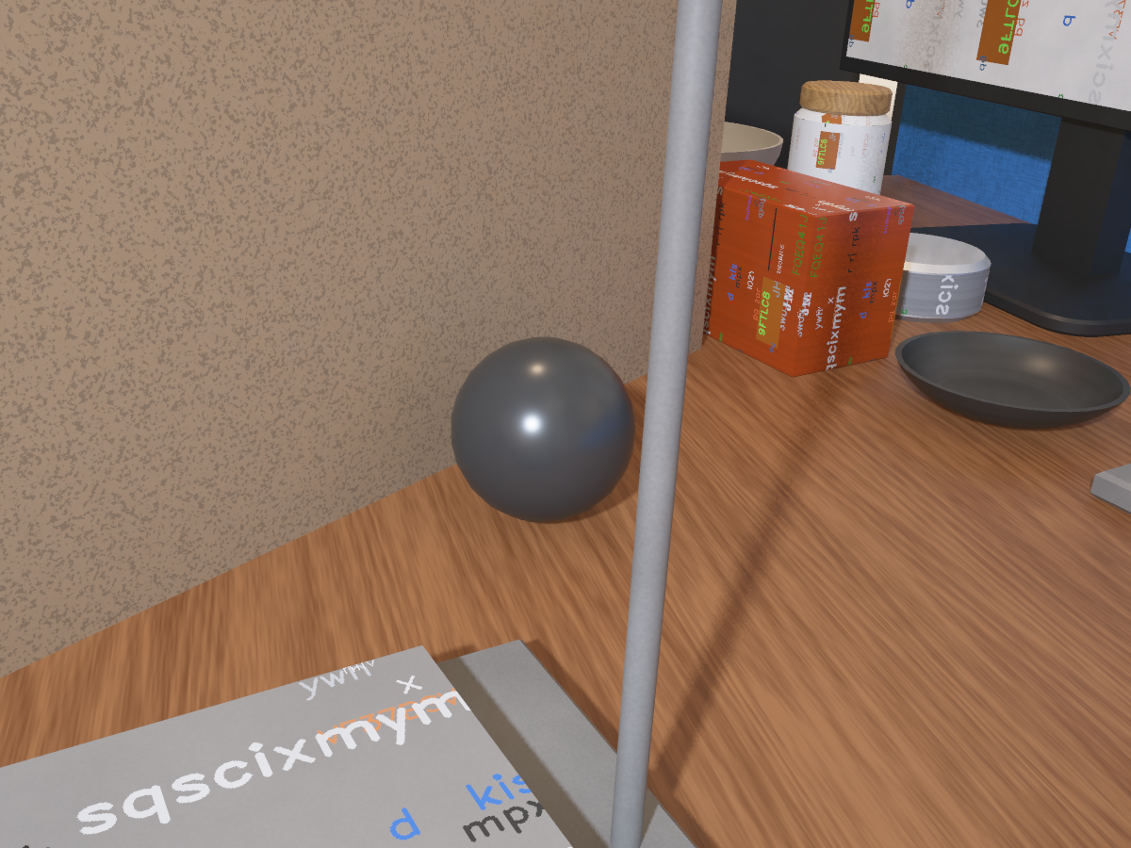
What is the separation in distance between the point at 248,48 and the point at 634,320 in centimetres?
24.7

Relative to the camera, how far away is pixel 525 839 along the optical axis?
221mm

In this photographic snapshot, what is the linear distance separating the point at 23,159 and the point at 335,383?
0.128 metres

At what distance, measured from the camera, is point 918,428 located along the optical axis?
48.7cm

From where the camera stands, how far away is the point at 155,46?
28.2cm

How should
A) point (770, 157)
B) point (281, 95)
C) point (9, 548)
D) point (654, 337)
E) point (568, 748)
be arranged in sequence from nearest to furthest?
point (654, 337), point (568, 748), point (9, 548), point (281, 95), point (770, 157)

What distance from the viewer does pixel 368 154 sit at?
351mm

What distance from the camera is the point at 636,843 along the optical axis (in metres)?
0.235

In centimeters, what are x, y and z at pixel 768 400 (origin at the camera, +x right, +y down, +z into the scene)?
(9.7, -1.1, 50.9)

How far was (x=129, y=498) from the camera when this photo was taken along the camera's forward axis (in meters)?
0.316

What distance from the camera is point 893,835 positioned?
0.260m

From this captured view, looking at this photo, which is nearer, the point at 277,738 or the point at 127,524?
the point at 277,738

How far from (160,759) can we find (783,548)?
0.224m

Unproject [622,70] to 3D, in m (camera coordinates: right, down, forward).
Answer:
(0.024, -0.148, 0.447)

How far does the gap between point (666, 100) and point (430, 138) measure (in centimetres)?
15.0

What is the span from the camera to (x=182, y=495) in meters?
0.331

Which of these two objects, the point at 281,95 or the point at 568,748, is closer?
the point at 568,748
